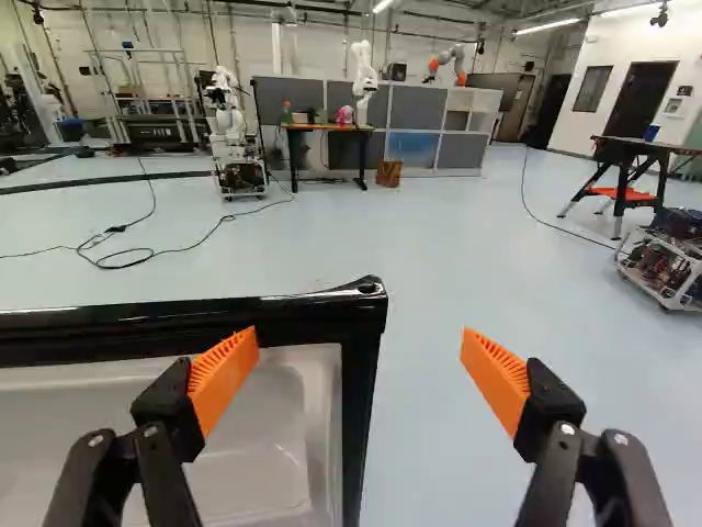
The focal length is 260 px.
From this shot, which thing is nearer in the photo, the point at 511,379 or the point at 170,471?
the point at 170,471

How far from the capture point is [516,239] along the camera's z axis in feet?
7.782

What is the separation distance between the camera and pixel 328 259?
191.8 cm

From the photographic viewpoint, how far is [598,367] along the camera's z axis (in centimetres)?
122.1

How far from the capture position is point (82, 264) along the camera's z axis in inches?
68.25

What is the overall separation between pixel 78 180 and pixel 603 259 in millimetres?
6091

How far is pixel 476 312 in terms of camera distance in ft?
4.934

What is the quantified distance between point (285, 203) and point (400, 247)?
1.555 meters

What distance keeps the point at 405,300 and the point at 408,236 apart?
0.928 m

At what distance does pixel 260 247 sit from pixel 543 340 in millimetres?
1942

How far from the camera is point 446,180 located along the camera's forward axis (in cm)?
413.2

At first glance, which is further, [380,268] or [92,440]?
[380,268]

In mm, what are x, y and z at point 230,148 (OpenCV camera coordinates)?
(-1357, -1288, 2677)

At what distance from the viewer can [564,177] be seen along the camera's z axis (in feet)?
15.579

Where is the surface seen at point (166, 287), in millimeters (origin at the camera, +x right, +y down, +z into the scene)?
(-1182, 78, 1560)

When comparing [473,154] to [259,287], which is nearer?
[259,287]

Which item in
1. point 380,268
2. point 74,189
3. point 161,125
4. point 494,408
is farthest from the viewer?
point 161,125

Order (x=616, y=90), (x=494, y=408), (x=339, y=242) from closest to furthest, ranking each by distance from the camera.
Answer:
(x=494, y=408)
(x=339, y=242)
(x=616, y=90)

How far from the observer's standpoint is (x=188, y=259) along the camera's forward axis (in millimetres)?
1861

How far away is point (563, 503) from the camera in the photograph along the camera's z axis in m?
0.078

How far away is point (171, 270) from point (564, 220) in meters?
3.706

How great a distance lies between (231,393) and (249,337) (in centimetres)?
3.4

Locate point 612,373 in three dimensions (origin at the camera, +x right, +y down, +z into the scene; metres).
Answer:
(1.153, 0.461, 1.188)
